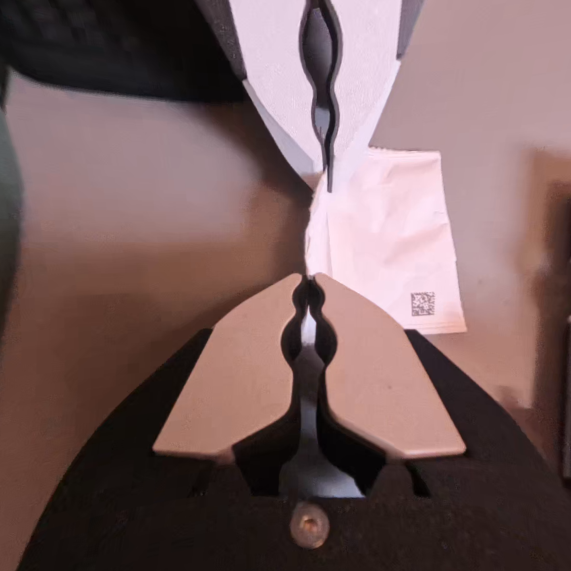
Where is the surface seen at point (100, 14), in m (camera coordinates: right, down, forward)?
(-0.099, -0.147, 0.192)

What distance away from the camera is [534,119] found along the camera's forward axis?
16.6cm

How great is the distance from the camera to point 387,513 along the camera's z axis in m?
0.048

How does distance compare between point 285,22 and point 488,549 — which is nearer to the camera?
point 488,549

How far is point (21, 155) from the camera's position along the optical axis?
0.201 meters

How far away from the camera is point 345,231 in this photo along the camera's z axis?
164mm

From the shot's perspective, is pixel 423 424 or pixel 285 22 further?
pixel 285 22

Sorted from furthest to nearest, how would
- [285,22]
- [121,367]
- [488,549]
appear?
[121,367], [285,22], [488,549]

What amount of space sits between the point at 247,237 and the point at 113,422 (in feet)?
0.376

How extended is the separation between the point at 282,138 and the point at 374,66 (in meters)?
0.044

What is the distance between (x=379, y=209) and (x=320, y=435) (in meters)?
0.124

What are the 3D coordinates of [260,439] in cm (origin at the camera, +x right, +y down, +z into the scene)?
(-0.5, 3.2, 6.6)

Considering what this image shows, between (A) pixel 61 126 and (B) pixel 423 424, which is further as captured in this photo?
(A) pixel 61 126

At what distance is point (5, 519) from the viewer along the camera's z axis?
0.154 meters

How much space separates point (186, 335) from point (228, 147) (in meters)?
0.105

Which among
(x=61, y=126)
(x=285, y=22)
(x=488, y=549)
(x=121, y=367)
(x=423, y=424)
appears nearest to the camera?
(x=488, y=549)

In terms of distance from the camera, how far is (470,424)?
0.065 meters

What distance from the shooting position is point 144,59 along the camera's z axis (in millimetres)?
183

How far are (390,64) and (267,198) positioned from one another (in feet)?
0.265

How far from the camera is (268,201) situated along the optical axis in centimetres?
17.5

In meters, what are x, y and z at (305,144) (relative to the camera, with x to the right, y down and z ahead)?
(0.009, -0.059, 0.139)

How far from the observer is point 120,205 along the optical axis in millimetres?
185

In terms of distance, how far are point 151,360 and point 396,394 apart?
5.03 inches
